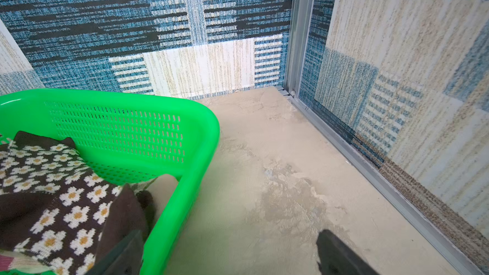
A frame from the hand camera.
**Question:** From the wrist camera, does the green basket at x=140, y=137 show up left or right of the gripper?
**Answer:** left

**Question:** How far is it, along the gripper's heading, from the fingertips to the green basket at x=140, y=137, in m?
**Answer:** 0.182

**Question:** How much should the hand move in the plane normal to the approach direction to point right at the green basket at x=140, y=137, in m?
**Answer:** left: 0.134 and down: 0.034

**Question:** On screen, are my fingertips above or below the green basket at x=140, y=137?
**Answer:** below

